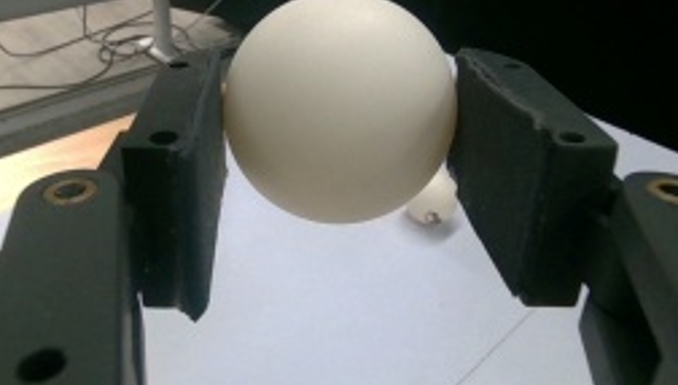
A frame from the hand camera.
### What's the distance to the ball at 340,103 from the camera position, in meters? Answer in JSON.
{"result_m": 0.100}

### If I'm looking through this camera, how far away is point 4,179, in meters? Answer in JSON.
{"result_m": 0.474}

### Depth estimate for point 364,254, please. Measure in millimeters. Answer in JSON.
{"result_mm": 416}

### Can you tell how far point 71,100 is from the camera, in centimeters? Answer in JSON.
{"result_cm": 188.7}

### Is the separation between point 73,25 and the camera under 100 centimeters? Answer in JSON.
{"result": false}

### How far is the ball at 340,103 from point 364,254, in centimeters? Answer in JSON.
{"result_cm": 32.2}

